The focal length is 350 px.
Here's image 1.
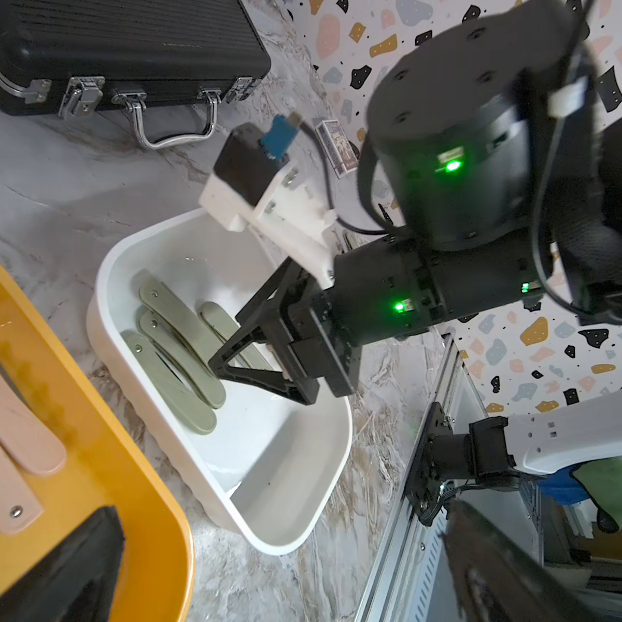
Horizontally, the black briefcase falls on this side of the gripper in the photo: left
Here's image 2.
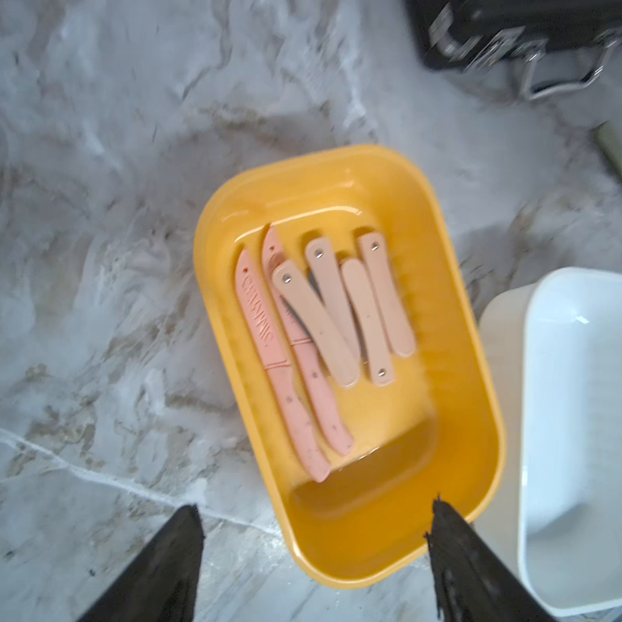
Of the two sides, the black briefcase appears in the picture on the right.
